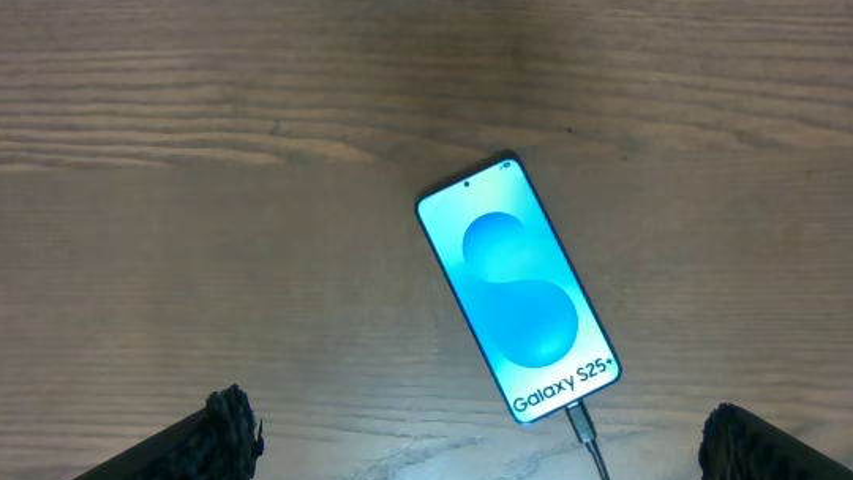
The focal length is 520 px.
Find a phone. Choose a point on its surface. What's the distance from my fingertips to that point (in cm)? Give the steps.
Where the fingertips would meet: pixel (475, 434), depth ≈ 9.5 cm
Phone: pixel (536, 329), depth ≈ 32.1 cm
Forward = object depth − fingertip depth = 32.1 − 9.5 = 22.6 cm
Right of the fingertips ≈ 3.6 cm
Down from the fingertips ≈ 1.4 cm
Total distance = √(forward² + right² + down²) = √(22.6² + 3.6² + 1.4²) = 22.9 cm
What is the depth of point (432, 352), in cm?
32.8
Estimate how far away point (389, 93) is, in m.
0.34
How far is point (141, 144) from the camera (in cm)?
33.7
